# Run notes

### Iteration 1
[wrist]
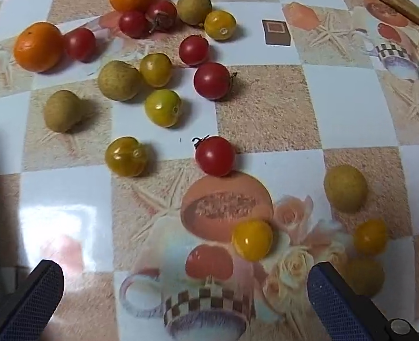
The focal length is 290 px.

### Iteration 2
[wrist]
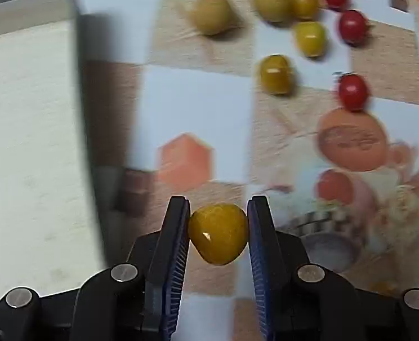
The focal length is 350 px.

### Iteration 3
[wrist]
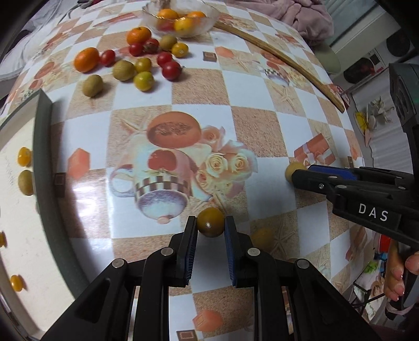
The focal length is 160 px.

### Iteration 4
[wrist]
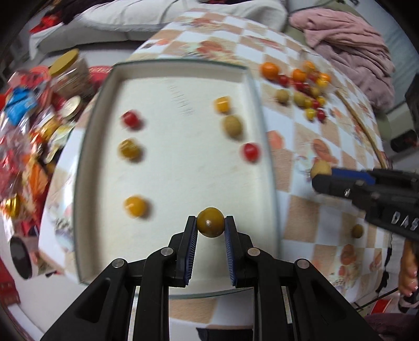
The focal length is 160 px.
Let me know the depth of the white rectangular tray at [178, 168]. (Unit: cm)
17.8 centimetres
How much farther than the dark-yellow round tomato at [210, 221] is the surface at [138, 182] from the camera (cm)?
5.6 centimetres
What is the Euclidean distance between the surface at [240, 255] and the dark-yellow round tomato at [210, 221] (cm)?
3.9 centimetres
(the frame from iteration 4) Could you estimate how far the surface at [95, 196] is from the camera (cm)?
15.2 centimetres
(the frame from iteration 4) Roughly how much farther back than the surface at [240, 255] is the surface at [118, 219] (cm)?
7.7 centimetres
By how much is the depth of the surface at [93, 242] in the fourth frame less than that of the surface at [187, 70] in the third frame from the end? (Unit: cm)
6.1 centimetres
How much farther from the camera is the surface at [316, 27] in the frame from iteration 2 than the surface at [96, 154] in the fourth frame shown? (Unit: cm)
3.1 centimetres
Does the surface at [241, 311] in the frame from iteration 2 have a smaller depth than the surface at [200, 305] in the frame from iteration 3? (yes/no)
no
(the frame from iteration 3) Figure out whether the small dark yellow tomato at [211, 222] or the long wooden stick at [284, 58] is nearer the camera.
the small dark yellow tomato
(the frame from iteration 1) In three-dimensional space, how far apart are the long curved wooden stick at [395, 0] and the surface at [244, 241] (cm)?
27.3 centimetres
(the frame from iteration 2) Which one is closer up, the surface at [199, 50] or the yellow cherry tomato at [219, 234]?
the yellow cherry tomato at [219, 234]
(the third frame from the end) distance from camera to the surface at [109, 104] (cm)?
19.4 centimetres
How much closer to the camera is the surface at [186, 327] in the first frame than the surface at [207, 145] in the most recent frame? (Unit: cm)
4.2 centimetres
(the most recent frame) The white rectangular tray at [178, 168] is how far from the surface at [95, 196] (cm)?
10.6 centimetres
